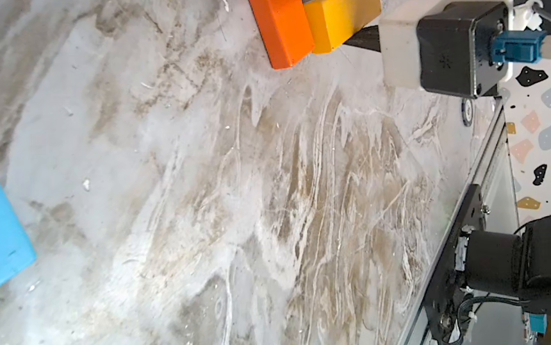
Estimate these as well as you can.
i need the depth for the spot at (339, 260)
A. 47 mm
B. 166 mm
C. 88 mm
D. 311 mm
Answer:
D.
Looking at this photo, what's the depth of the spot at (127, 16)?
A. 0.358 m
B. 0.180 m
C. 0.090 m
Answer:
B.
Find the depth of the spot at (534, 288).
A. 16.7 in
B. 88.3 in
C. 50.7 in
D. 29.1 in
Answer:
A.
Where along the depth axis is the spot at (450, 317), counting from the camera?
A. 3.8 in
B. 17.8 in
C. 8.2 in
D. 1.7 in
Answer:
B.
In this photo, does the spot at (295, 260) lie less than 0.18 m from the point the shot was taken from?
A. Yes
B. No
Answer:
B.
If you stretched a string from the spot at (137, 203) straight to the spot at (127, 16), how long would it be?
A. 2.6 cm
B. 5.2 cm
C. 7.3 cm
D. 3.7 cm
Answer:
C.
